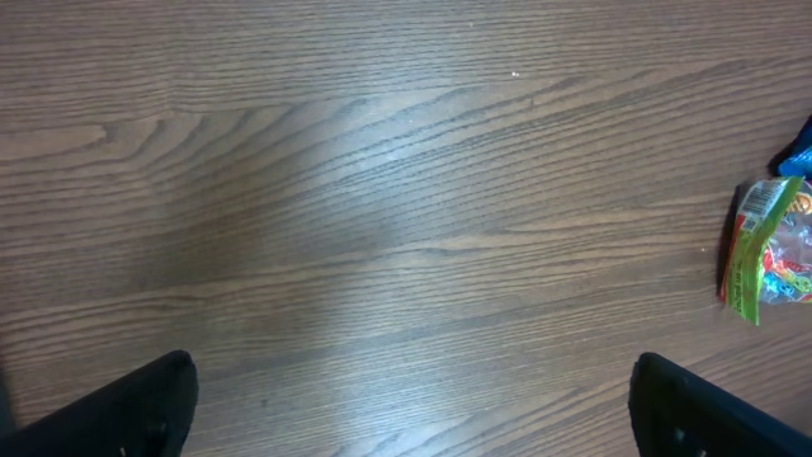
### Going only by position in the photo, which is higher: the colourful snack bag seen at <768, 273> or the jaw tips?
The colourful snack bag seen at <768, 273>.

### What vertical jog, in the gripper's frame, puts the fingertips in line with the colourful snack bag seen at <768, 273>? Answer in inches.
5 inches down.

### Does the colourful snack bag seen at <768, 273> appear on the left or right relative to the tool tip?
Right.

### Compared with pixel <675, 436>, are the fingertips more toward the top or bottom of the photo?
Top.

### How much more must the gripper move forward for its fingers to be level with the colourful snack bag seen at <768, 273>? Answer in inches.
10 inches.

